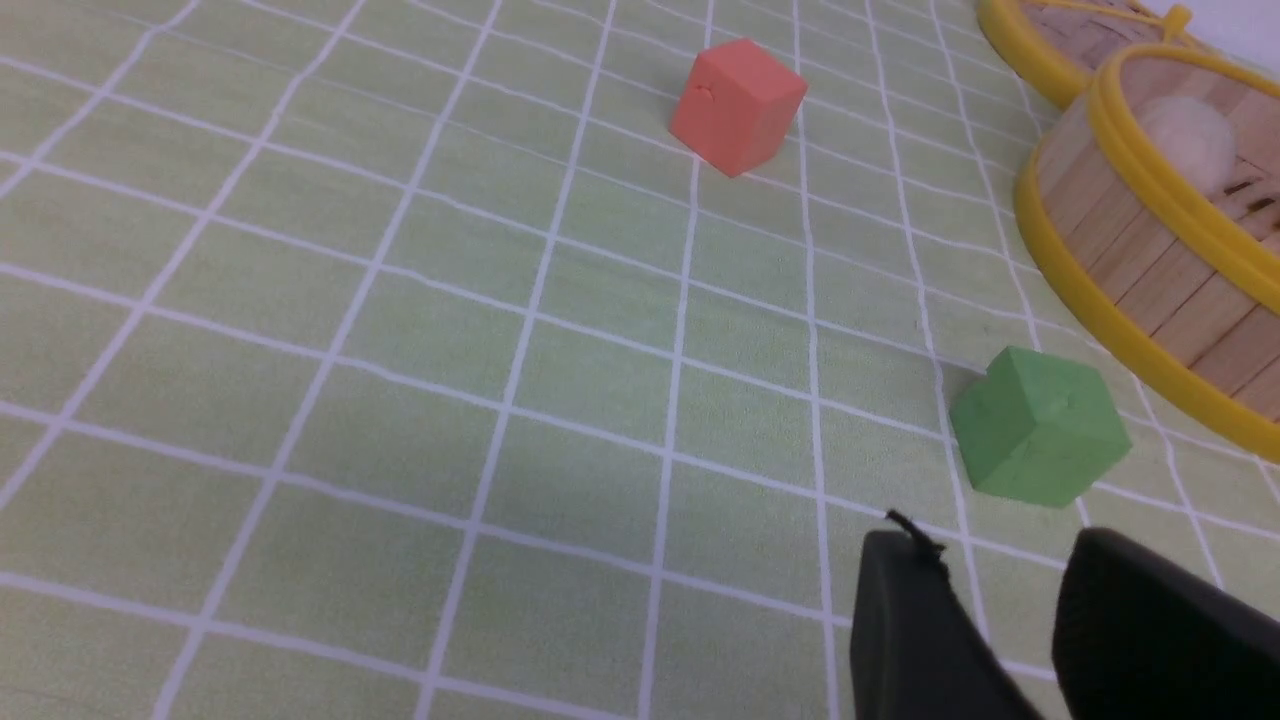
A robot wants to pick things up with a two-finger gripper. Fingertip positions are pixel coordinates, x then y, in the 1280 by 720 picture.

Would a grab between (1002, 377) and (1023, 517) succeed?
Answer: Yes

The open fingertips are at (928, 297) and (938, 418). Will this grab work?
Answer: No

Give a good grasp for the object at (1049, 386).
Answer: [[919, 369], [1065, 535]]

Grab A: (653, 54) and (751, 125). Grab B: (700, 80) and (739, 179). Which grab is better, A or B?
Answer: B

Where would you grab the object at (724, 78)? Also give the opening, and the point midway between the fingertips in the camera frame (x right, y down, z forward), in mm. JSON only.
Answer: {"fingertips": [[677, 88], [781, 168]], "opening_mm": 57, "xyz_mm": [34, -100, 372]}

